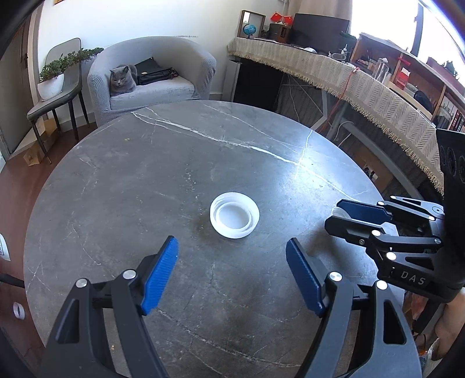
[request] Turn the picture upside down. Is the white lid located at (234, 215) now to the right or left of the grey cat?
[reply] left
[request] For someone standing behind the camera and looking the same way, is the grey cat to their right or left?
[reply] left
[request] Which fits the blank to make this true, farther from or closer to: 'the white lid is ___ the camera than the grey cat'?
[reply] closer to
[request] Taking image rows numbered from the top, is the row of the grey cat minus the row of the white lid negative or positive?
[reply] negative
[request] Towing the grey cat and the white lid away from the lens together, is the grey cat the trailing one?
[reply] no
